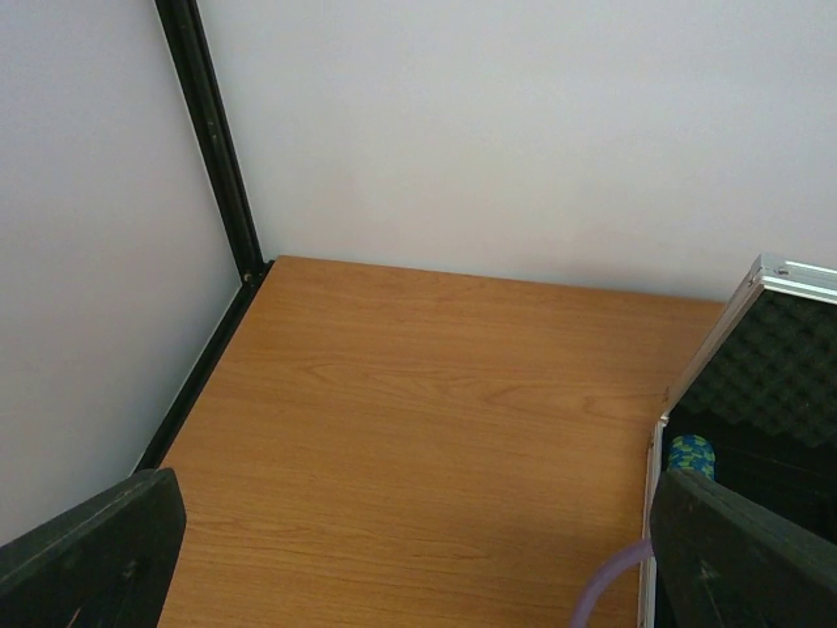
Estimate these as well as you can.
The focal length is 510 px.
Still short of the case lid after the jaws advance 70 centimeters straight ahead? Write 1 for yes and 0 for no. 0
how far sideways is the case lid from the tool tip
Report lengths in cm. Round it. Right: 28 centimeters.
